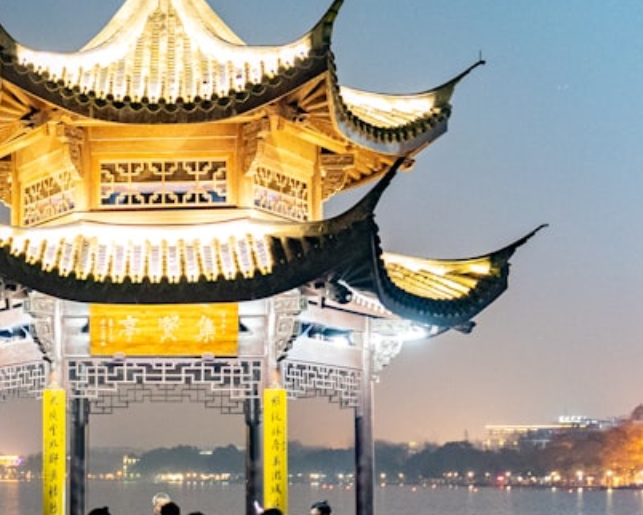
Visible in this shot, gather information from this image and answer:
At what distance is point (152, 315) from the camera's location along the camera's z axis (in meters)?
13.7

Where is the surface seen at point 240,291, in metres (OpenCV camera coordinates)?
(-0.85, 0.36, 12.97)

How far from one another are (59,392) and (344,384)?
3787mm

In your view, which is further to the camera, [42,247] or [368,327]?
[368,327]

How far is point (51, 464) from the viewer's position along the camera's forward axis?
13793 mm

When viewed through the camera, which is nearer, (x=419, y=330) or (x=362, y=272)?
(x=362, y=272)

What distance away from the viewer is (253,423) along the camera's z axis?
51.0 feet

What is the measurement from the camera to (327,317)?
15.3 m

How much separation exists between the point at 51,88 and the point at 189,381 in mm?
3583

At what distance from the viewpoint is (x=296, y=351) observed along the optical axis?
14.8 metres

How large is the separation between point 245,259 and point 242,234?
1.67ft

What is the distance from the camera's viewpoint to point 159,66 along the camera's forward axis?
48.0 ft

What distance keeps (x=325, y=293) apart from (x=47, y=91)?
149 inches

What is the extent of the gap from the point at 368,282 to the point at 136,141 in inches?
126

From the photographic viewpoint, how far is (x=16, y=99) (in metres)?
13.7

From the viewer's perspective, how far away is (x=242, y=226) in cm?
1391

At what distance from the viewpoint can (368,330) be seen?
16.1 m

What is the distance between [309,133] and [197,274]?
9.29 ft

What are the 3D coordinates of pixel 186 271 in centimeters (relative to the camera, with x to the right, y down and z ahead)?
(-144, 14, 1306)

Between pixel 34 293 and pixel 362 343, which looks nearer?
pixel 34 293

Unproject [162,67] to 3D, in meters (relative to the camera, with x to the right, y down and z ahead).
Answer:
(-1.88, -2.23, 14.58)
